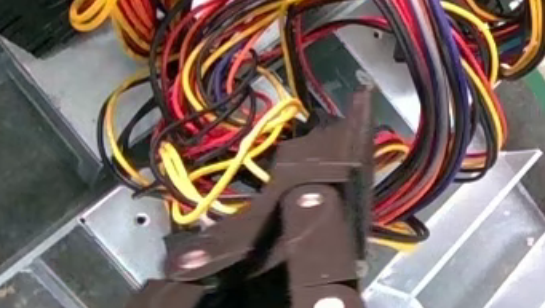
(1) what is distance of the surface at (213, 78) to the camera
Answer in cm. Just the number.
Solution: 21.9
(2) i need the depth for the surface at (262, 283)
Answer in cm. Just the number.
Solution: 11.1
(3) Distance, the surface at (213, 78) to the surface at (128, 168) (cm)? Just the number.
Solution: 4.6
